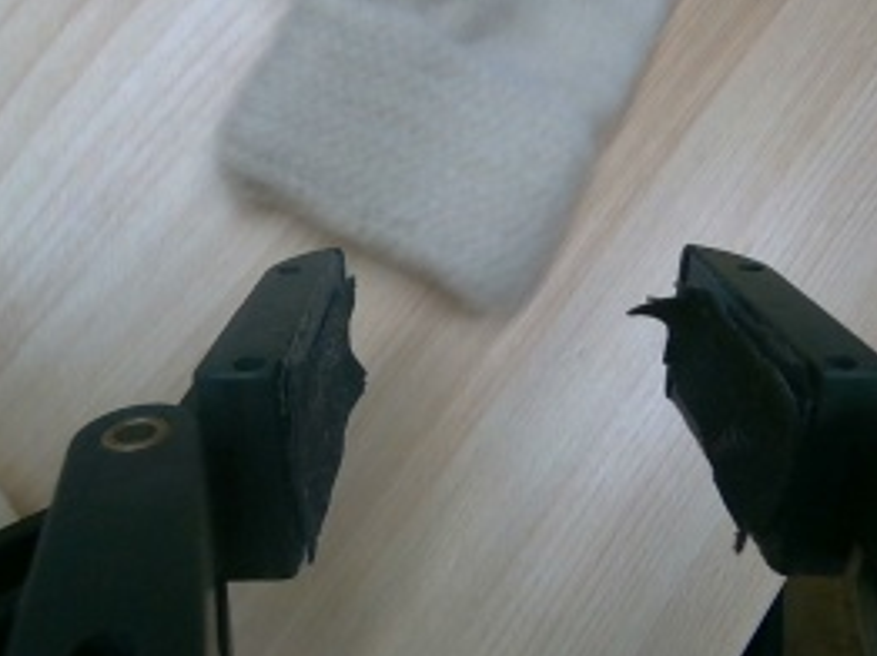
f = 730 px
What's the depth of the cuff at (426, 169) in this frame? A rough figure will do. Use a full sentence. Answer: Relative to the camera, the cuff at (426, 169) sits at a depth of 6 in.
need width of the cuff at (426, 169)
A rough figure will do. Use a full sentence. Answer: Side to side, the width of the cuff at (426, 169) is about 2 in.
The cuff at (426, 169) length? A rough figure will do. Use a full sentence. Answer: The object referred to as the cuff at (426, 169) is roughly 3 in long.
